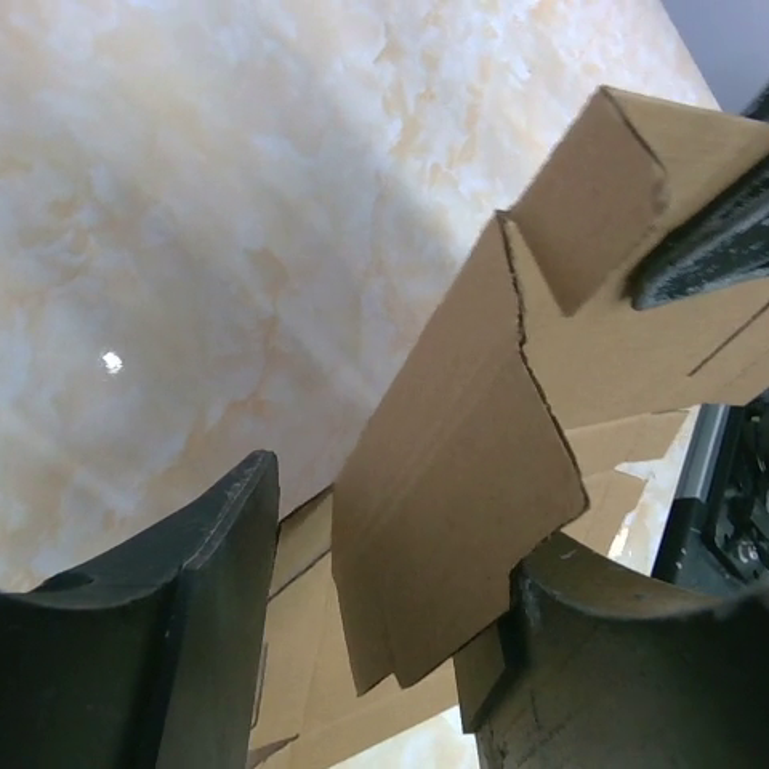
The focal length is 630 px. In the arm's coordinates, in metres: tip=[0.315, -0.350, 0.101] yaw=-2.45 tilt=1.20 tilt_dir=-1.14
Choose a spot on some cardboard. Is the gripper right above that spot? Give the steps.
Cardboard: at (458, 479)
Where the gripper would land: (355, 466)
Gap right in the image ≈ -0.012 m (as if seen from straight overhead; perspective puts the point's pixel right of the landing spot)
Gap up in the image ≈ -0.008 m
Image right, in the arm's axes = (cos(yaw), sin(yaw)) = (cos(-2.45), sin(-2.45)) = (-0.770, -0.638)
Image up, in the arm's axes = (-sin(yaw), cos(yaw)) = (0.638, -0.770)
Move = gap right × image right + gap up × image up = -0.012 × (-0.770, -0.638) + (-0.008) × (0.638, -0.770) = (0.004, 0.014) m
New position = tip + move = (0.315, -0.350) + (0.004, 0.014) = (0.319, -0.336) m
Length of the move = √(0.004² + 0.014²) = 0.015 m
Lined up (within 0.02 m)? 0.015 < 0.02, so yes
